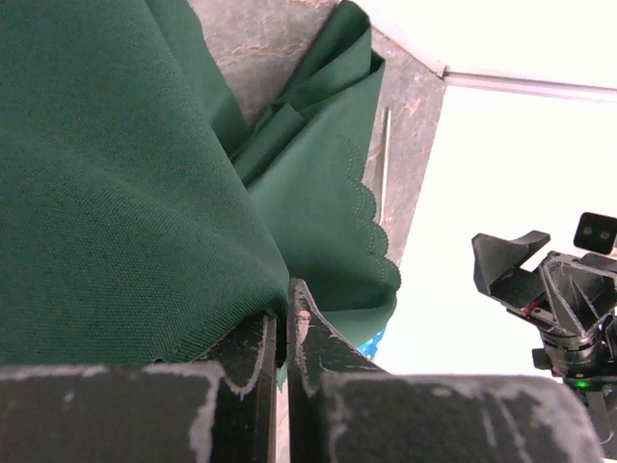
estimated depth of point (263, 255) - 13.5 cm
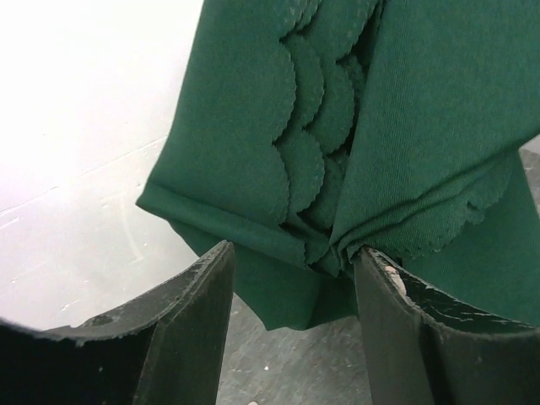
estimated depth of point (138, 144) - 39.8 cm
